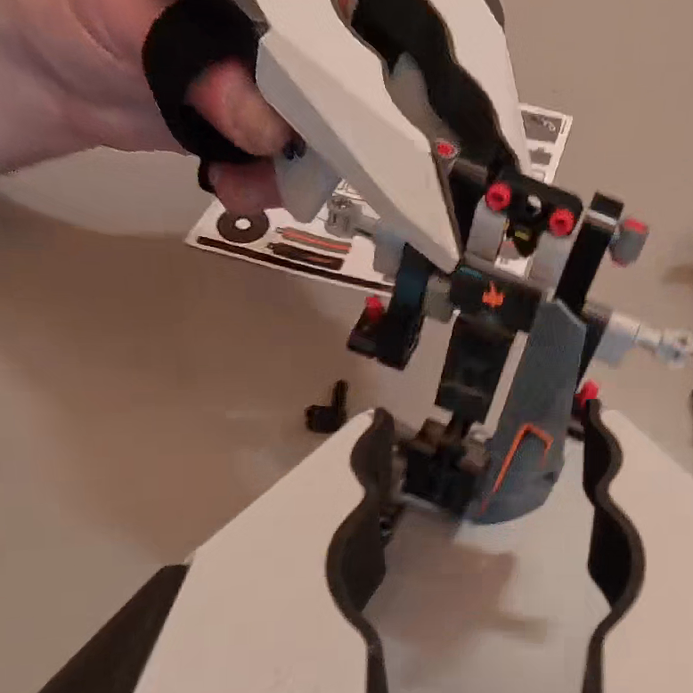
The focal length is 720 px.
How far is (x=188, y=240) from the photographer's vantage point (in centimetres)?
36.0

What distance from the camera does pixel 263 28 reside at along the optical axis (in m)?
0.184

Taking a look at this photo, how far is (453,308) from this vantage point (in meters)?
0.202

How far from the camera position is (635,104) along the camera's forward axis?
417 mm

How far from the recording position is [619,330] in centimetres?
17.9

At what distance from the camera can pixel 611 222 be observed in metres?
0.168

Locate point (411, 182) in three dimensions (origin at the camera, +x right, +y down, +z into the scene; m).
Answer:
(0.018, -0.036, 0.175)

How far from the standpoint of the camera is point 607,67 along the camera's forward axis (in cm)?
43.9

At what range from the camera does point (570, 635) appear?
0.225m

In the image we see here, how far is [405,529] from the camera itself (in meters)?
0.258
